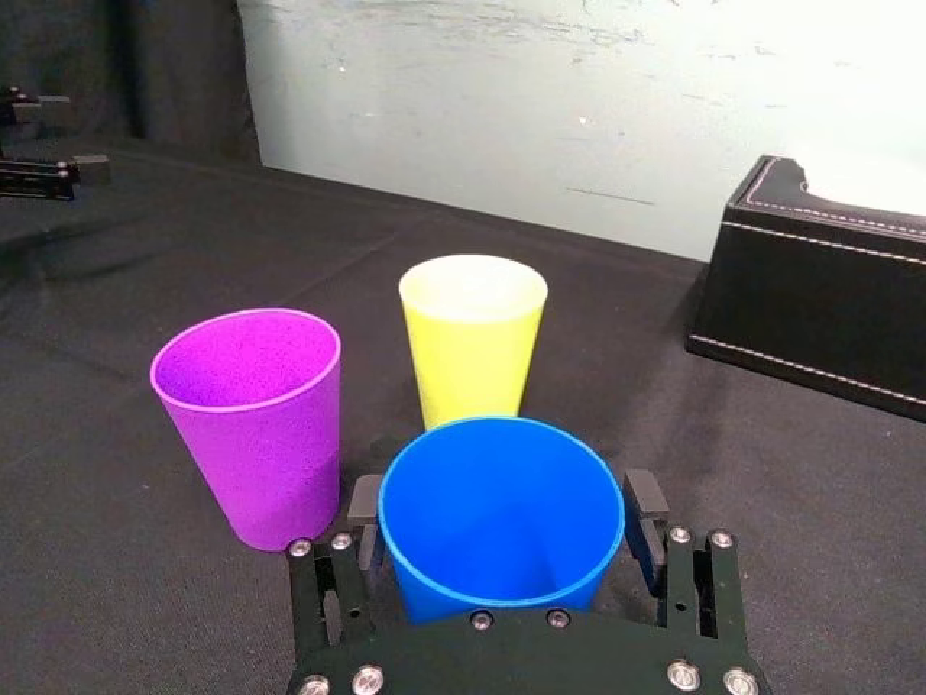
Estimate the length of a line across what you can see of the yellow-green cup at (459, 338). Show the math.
Actual span: about 5.5 cm
Edge pixels: (411, 346), (536, 326)
Span in the image = sqrt((536 - 411)^2 + (346 - 326)^2) = 127 px
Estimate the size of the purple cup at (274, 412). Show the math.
Actual span: about 9.2 cm
Edge pixels: (220, 315), (333, 516)
Span in the image = sqrt((333 - 220)^2 + (516 - 315)^2) = 231 px
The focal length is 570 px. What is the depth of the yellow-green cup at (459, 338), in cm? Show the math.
Depth = focal length * actual span / span in the image = 570 * 5.5 / 127 = 24.7 cm
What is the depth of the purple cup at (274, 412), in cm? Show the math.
Depth = focal length * actual span / span in the image = 570 * 9.2 / 231 = 22.7 cm
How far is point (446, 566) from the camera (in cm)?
19.4
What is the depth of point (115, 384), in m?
0.317
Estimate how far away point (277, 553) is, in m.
0.227
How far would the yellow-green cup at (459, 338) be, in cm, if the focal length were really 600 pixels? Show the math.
Depth = focal length * actual span / span in the image = 600 * 5.5 / 127 = 26.0 cm
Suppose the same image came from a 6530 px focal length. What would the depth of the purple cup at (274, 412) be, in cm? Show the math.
Depth = focal length * actual span / span in the image = 6530 * 9.2 / 231 = 260.1 cm
